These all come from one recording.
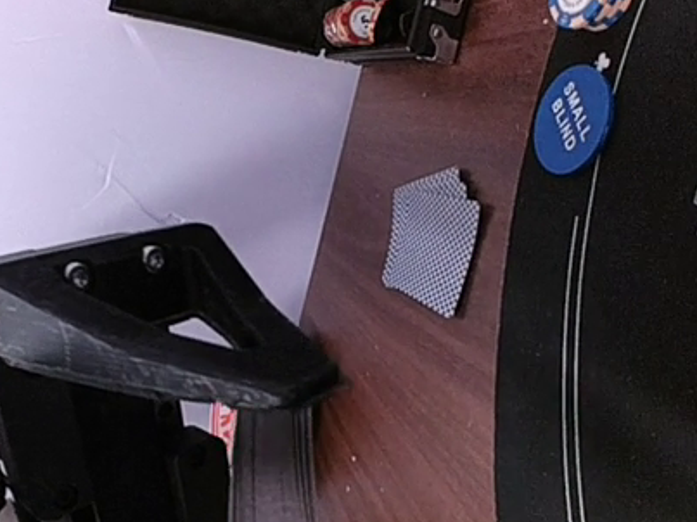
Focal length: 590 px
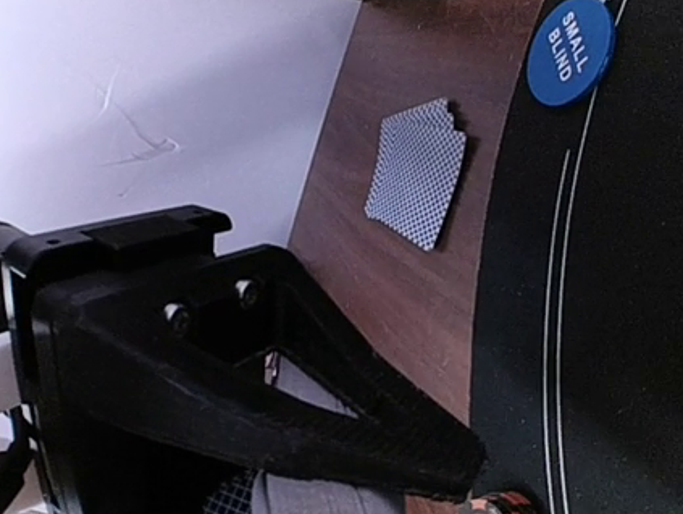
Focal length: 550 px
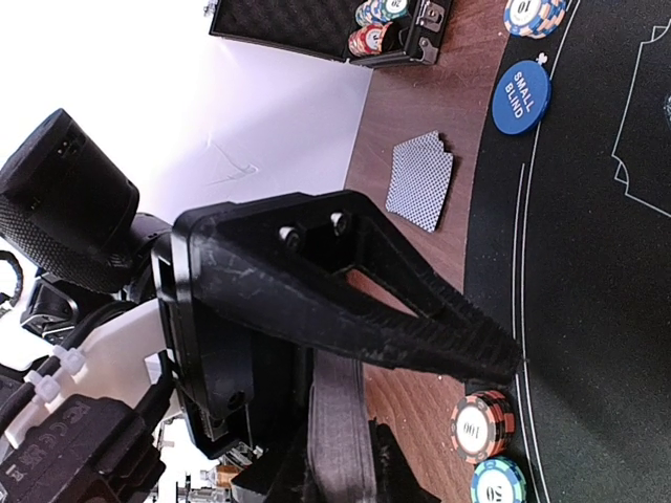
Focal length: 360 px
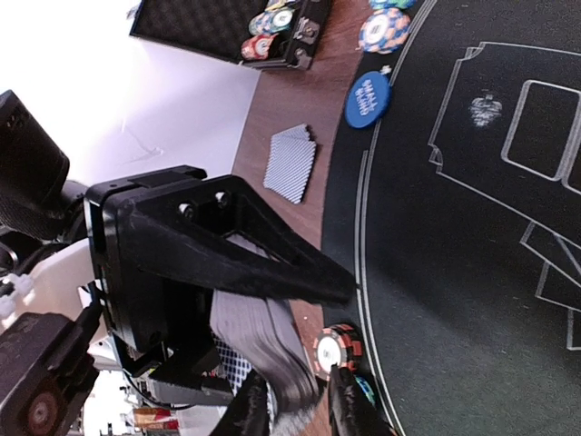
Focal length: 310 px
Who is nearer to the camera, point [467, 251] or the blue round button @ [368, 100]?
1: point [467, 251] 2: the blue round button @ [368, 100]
1
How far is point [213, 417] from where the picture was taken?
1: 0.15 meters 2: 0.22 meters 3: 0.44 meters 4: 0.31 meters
3
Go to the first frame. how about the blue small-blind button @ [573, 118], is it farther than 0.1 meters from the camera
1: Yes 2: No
1
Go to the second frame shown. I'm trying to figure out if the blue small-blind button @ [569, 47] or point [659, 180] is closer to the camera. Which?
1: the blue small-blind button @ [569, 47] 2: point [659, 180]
2
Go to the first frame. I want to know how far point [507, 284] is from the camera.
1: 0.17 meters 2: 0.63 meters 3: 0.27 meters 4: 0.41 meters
3
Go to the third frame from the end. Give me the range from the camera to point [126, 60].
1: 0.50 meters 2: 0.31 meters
1
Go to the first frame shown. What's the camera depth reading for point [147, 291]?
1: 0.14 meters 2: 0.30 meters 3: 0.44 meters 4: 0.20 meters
1
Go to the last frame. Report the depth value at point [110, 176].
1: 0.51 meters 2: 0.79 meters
1
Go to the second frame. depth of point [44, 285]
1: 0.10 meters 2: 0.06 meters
1
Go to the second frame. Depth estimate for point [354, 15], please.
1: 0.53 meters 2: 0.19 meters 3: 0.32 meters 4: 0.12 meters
1
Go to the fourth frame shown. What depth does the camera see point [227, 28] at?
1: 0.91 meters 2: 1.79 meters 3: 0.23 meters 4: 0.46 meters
4
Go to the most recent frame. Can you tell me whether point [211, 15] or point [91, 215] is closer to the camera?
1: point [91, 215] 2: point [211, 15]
1
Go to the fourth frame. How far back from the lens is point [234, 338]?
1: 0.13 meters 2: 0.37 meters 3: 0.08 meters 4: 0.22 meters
3
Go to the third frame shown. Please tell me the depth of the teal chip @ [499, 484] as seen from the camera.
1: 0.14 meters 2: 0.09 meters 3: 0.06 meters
1
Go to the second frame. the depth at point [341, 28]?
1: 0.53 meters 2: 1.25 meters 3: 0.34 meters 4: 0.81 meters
1
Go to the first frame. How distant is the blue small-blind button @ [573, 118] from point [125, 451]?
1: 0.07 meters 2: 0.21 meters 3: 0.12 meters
2
